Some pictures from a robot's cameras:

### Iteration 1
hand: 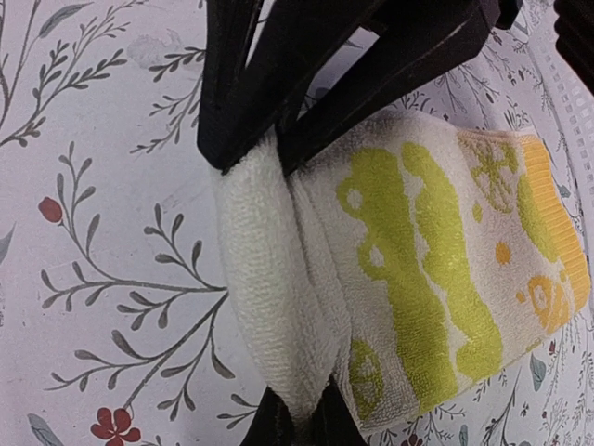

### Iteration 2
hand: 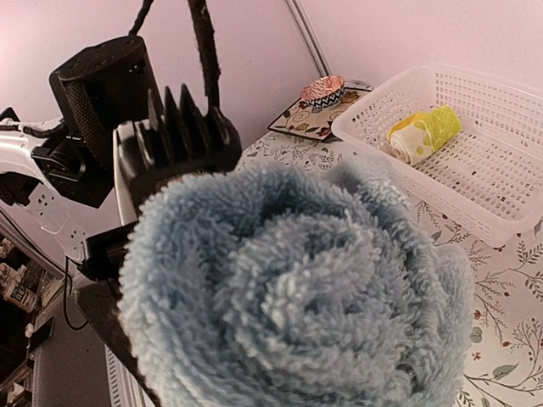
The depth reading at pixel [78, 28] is 47.0 cm.
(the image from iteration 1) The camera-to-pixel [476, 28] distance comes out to 6.4 cm.
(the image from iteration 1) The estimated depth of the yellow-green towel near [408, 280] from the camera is 11.1 cm.
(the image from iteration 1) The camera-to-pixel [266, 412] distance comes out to 6.9 cm.
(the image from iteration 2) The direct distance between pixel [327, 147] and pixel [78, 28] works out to 63.4 cm.
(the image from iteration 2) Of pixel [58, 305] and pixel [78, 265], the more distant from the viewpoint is pixel [58, 305].
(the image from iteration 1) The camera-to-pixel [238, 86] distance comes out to 6.9 cm.
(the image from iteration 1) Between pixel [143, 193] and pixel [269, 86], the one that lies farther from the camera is pixel [143, 193].
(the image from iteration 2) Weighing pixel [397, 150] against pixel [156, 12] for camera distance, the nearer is pixel [397, 150].
